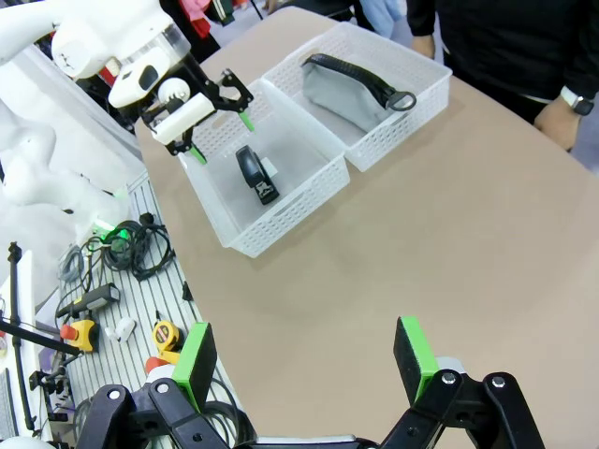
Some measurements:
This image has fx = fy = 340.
**What's the depth of the grey pouch located at (348, 92) in this frame?**
Looking through the camera, the grey pouch located at (348, 92) is about 52.6 centimeters away.

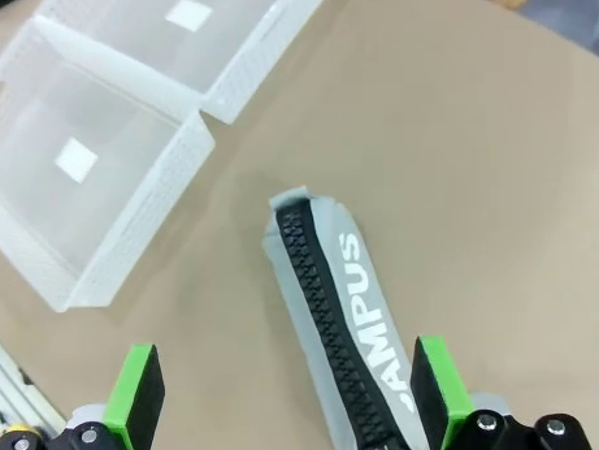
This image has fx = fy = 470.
**What's the depth of the pouch located at (338, 312) in this frame?**
Looking through the camera, the pouch located at (338, 312) is about 29.7 centimeters away.

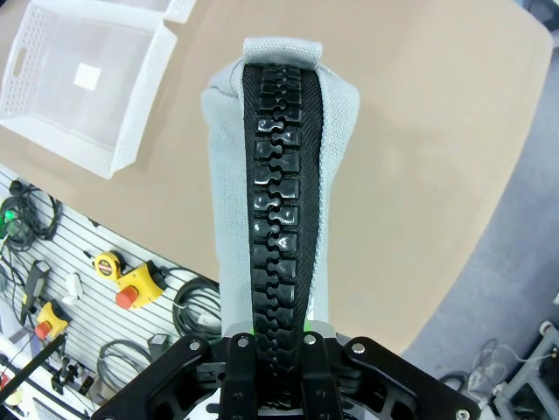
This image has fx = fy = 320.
**What's the depth of the point at (90, 185) in this frame?**
Looking through the camera, the point at (90, 185) is about 45.6 centimeters away.

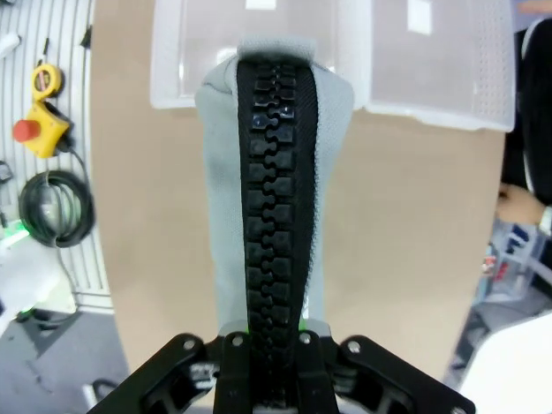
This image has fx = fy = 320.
**What's the depth of the chunky black plastic zipper located at (276, 217) in this frame?**
Looking through the camera, the chunky black plastic zipper located at (276, 217) is about 9.3 centimeters away.

